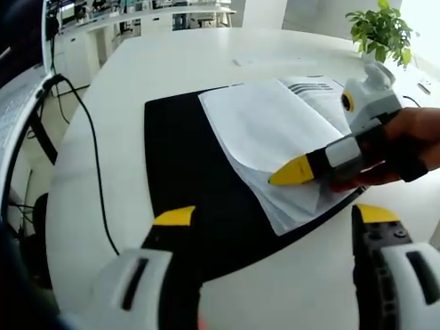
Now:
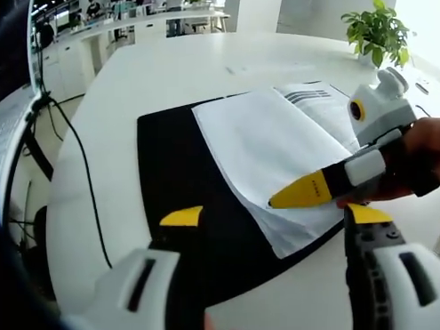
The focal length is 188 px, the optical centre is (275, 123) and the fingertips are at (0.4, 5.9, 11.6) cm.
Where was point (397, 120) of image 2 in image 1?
[382, 109]
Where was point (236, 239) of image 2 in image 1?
[236, 215]
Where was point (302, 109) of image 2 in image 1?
[304, 100]
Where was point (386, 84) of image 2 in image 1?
[372, 77]
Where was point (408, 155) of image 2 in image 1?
[389, 141]
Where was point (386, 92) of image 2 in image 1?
[373, 85]
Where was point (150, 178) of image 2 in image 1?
[156, 158]
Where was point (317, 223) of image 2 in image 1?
[316, 202]
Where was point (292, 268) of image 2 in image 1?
[290, 244]
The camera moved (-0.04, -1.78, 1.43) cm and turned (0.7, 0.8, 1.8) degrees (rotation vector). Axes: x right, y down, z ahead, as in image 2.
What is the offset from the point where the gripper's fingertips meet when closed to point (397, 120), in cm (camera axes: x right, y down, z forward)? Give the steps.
In image 1: (382, 109)
Lens distortion: too large to triangulate
Depth by eye ~ 16.4 cm
Right of the camera ~ 12.7 cm
Down from the camera ~ -0.3 cm
Offset = (right, down, depth) - fingertips = (12.7, -0.3, 16.4) - (0.4, 5.9, 11.6) = (12.3, -6.2, 4.8) cm
If I closed now, would that point be between the fingertips? no
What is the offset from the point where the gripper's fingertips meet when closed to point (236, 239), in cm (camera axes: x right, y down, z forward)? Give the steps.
In image 1: (236, 215)
Lens distortion: too large to triangulate
Depth by eye ~ 16.3 cm
Right of the camera ~ -4.0 cm
Down from the camera ~ 11.9 cm
Offset = (right, down, depth) - fingertips = (-4.0, 11.9, 16.3) - (0.4, 5.9, 11.6) = (-4.4, 6.0, 4.7) cm
If I closed now, would that point be between the fingertips? no
